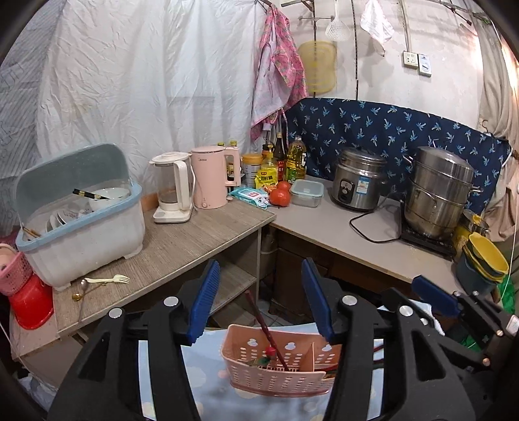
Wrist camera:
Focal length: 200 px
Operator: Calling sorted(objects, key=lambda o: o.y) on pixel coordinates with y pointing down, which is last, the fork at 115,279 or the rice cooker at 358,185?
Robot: the fork
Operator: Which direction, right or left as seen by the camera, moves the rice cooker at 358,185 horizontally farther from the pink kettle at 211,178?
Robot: right
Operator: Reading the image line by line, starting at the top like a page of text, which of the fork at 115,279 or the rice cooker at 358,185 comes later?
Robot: the fork
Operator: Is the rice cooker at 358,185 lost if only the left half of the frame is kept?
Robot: yes
